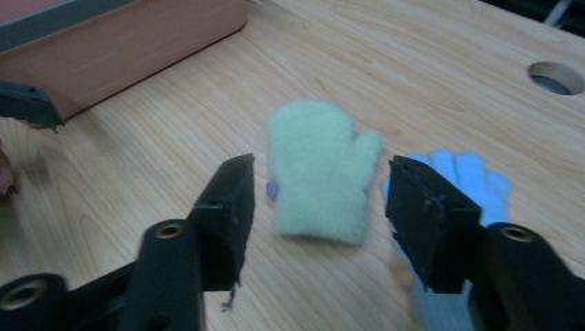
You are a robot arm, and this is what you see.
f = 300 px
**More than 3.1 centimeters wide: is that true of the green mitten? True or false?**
true

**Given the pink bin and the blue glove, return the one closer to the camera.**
blue glove

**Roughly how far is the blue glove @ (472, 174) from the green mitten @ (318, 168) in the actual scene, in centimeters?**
11.2

